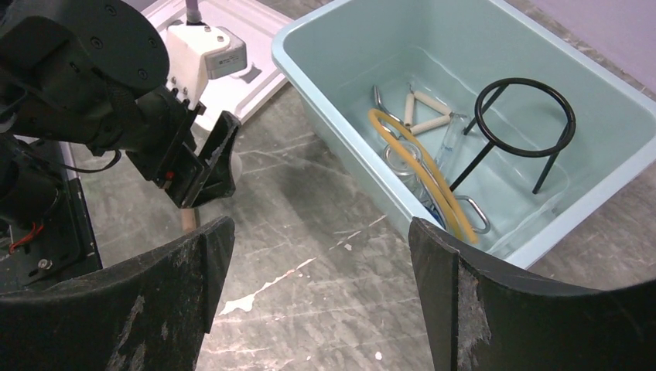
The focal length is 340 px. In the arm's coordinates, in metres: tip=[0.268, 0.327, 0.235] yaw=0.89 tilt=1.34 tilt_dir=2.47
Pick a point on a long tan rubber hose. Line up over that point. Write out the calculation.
Long tan rubber hose: pixel (456, 220)
Spot straight below the gripper: (340, 300)
Gap right in the image ≈ 0.113 m
Gap up in the image ≈ 0.063 m
Image right, in the arm's axes = (cos(yaw), sin(yaw)) = (cos(0.89), sin(0.89)) = (0.629, 0.777)
Image up, in the arm's axes = (-sin(yaw), cos(yaw)) = (-0.777, 0.629)
Move = gap right · image right + gap up · image up = 0.113 · (0.629, 0.777) + 0.063 · (-0.777, 0.629) = (0.022, 0.127) m
Goal = tip + move = (0.268, 0.327) + (0.022, 0.127) = (0.290, 0.454) m
Length of the move = √(0.022² + 0.127²) = 0.129 m
Lined up before the move (within 0.02 m)? 0.129 ≥ 0.02, so no
